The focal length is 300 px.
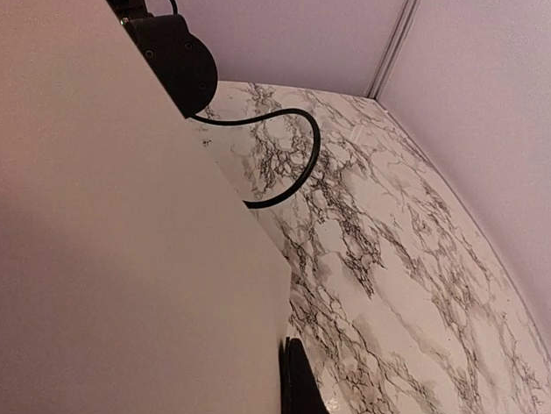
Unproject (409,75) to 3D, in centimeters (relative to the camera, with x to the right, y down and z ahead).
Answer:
(36.2, -35.0, 70.6)

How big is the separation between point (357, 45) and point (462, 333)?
72.6 centimetres

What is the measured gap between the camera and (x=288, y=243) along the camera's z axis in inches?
14.67

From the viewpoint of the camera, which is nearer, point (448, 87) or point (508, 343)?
point (508, 343)

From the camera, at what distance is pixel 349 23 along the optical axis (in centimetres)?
66.8

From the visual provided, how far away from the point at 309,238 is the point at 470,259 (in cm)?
29.7

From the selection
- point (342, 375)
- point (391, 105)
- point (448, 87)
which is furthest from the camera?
point (391, 105)

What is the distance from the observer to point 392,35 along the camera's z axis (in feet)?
2.347

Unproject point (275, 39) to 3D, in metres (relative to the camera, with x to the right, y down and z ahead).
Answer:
(0.002, -0.409, 0.660)

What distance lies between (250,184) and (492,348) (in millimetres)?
431

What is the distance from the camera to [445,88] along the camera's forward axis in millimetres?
597

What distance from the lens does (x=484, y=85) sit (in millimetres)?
493

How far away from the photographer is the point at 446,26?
0.558 metres

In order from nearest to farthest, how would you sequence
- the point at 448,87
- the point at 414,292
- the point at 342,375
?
1. the point at 342,375
2. the point at 414,292
3. the point at 448,87

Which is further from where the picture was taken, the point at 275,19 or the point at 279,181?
the point at 275,19

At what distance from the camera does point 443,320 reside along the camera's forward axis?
34.1cm

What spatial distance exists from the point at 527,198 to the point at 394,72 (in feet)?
1.671

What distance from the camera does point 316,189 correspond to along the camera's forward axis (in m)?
0.458

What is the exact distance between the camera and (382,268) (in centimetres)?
38.0

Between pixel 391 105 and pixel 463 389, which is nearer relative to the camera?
pixel 463 389

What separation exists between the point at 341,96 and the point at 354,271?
1.773ft

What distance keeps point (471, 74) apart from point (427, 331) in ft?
1.770

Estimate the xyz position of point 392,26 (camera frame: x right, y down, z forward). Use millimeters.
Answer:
(327, -499, 695)
